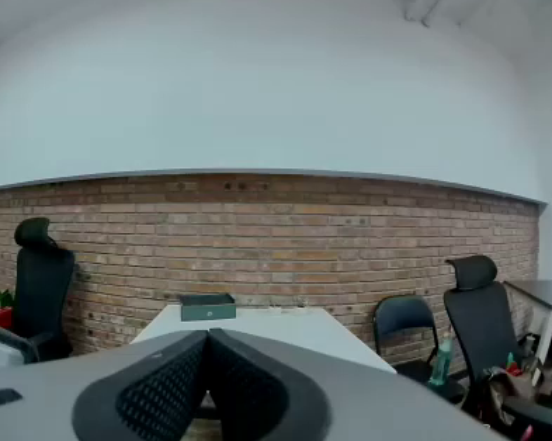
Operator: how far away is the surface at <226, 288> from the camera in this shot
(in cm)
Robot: 104.6 cm
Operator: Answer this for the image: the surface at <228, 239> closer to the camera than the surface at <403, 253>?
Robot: Yes
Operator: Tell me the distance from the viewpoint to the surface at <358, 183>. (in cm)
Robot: 123.1 cm
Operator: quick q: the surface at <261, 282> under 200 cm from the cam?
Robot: Yes
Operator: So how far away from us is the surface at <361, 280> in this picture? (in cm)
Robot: 118.4 cm
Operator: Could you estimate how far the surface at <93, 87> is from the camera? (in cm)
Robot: 81.9 cm
